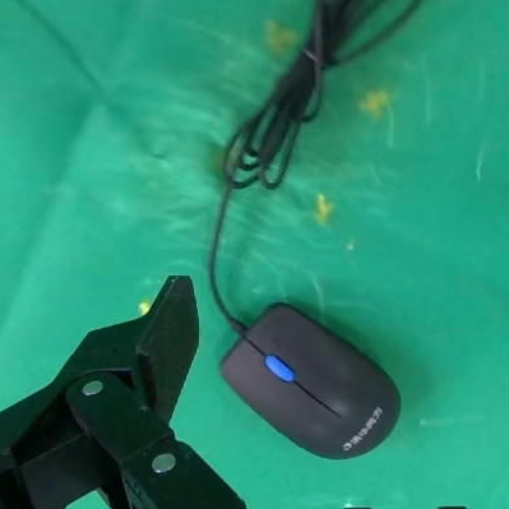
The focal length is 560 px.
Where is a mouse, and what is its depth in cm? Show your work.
Position in the image: (314, 387)
Edge pixels: (279, 430), (348, 341)
Size in pixels = sqrt((348 - 279)^2 + (430 - 341)^2) = 113 px
True size ≈ 5.9 cm
Distance from the camera = focal length * true size / size in pixels = 560 * 5.9 / 113 = 29.2 cm
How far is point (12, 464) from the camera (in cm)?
8.5
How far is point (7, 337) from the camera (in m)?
0.248
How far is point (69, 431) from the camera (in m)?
0.097
